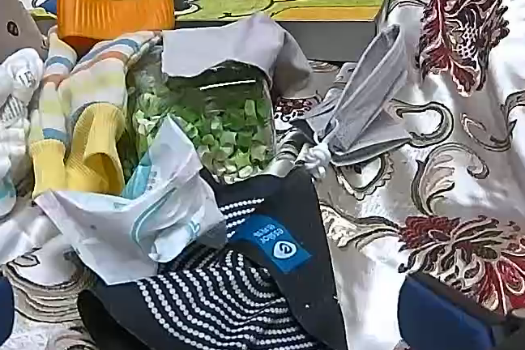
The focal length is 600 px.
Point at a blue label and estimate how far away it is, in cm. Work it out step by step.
Pixel: (260, 228)
Edge pixels: (243, 222), (303, 263)
Size in the image = √((303 - 243)² + (263 - 222)²) = 73 px
Actual size ≈ 3.6 cm
Distance = focal length × actual size / size in the image = 600 × 3.6 / 73 = 29.6 cm
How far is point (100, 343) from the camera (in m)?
0.249
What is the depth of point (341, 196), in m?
0.351
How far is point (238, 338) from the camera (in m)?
0.241
